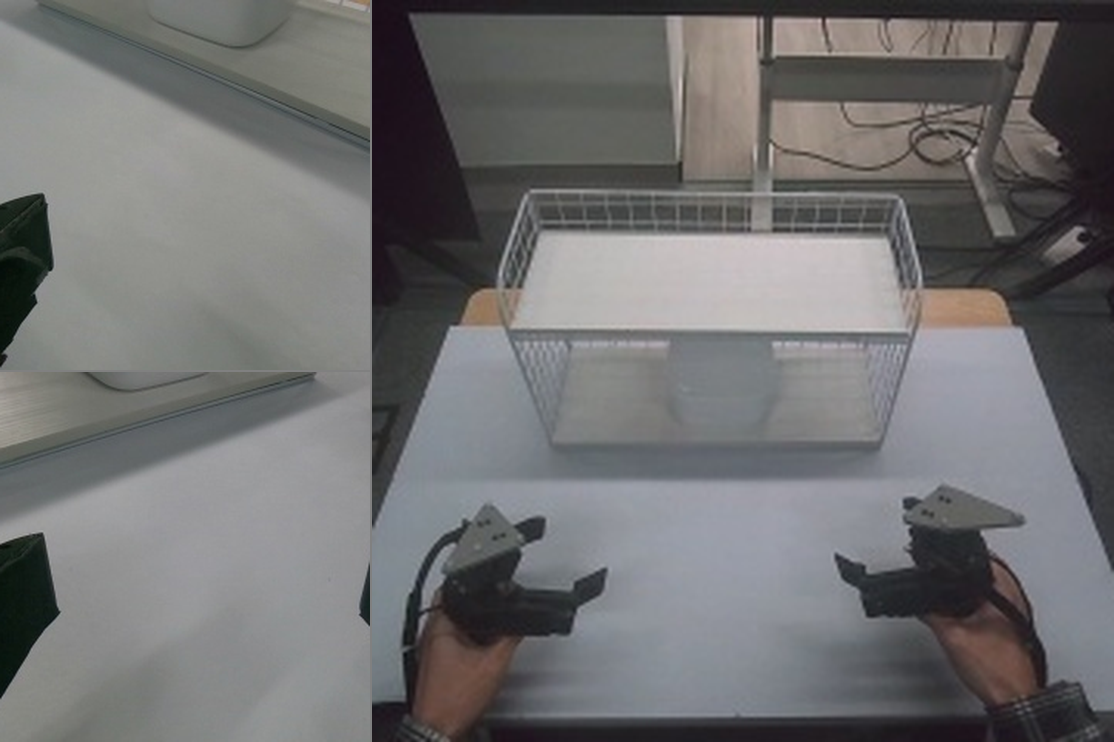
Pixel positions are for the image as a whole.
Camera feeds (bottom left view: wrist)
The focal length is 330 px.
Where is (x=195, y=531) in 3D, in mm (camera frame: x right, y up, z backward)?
(6, 15, -198)

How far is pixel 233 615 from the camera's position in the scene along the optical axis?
16.6 centimetres

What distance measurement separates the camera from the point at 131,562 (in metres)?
0.177

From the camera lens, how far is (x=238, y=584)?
7.02 inches

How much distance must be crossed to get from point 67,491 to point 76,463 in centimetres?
2.8

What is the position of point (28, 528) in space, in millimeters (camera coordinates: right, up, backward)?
(-86, 16, -182)

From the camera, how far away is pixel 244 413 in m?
0.298

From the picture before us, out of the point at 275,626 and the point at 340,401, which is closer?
the point at 275,626

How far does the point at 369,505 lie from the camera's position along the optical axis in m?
0.239

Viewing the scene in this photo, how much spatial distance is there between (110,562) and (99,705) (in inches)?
2.82

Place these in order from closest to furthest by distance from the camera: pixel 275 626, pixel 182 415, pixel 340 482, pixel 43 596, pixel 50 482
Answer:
pixel 43 596
pixel 275 626
pixel 50 482
pixel 340 482
pixel 182 415

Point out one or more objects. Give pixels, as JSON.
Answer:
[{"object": "pot", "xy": [142, 380]}]

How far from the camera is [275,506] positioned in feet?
0.731

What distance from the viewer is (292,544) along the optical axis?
20.3 centimetres

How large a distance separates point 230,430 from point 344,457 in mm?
97

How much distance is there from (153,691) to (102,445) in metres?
0.176

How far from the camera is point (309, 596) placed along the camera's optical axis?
179mm

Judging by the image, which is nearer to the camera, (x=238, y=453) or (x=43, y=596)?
(x=43, y=596)
